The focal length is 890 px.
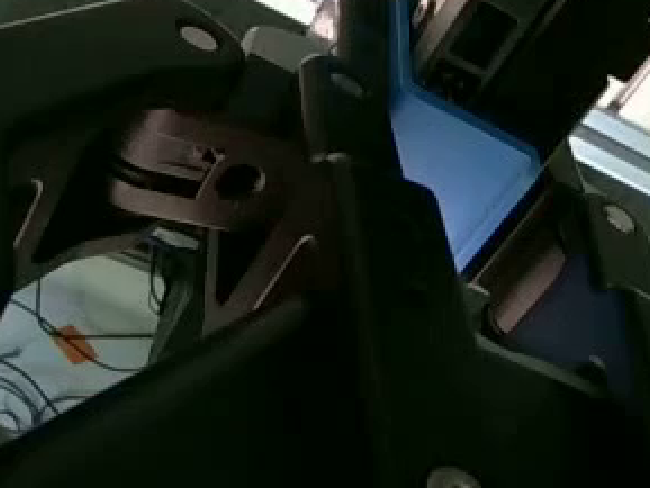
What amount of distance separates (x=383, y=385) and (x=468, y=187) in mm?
65

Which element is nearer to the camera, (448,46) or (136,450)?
(136,450)

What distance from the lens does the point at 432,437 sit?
7.3 centimetres

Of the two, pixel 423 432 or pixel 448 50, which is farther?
pixel 448 50

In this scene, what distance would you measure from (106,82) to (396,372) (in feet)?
0.146

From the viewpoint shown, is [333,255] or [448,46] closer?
[333,255]

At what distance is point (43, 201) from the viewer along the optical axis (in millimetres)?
96

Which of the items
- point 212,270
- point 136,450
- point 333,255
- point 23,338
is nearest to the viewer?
point 136,450

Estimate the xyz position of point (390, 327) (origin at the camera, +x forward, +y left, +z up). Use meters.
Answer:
(0.080, -0.006, -0.007)

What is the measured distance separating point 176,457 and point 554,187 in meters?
0.081

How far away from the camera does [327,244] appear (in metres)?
0.090

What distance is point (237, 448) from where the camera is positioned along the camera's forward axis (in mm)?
72

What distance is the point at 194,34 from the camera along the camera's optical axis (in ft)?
0.354

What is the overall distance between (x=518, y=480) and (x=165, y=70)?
0.190 ft

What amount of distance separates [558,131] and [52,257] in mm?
74

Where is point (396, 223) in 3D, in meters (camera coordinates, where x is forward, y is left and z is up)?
(0.092, -0.008, 0.002)

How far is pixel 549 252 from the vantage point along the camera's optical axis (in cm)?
12.6

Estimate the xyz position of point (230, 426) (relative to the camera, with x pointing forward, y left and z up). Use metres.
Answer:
(0.073, 0.007, -0.014)

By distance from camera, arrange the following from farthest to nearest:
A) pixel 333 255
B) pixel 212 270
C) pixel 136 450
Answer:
pixel 212 270, pixel 333 255, pixel 136 450

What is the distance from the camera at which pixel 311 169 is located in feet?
0.331

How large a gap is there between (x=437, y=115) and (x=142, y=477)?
76mm

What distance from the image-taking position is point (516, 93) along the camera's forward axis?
12.8 centimetres

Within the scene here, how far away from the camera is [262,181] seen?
0.363 feet
